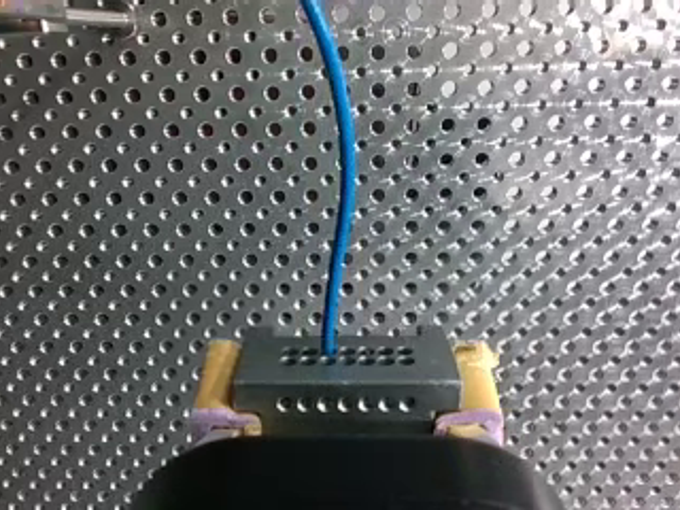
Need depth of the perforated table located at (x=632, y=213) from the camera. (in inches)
14.9in

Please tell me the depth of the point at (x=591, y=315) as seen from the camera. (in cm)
40.0cm

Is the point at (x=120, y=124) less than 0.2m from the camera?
nope

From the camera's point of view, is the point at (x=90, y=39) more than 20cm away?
yep

